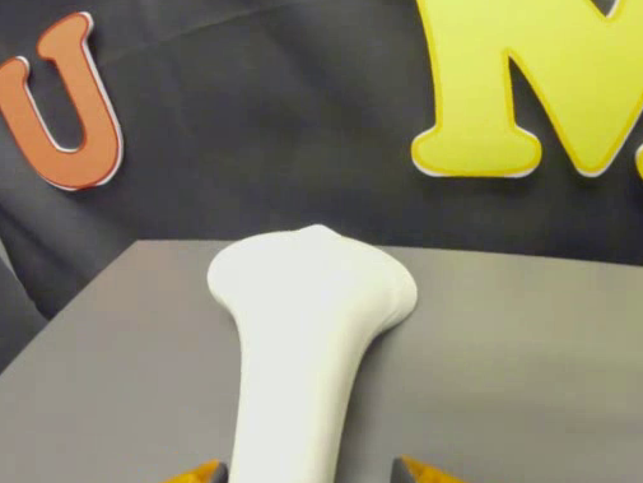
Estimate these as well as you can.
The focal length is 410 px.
### Looking at this photo, what's the depth of the grey tabletop at [606, 403]?
139 millimeters.

### need distance the grey tabletop at [606, 403] to the black cloth wall at [275, 72]
394 millimeters.

### What is the Euclidean distance between the surface at [65, 200] and the surface at [130, 120]?
272 millimeters.

### Hey, which is nearer the camera, the black cloth wall at [275, 72] or the surface at [111, 173]?
The black cloth wall at [275, 72].

### Say whether the surface at [65, 200] is located less than 300 millimeters from the camera that shot this.
No.

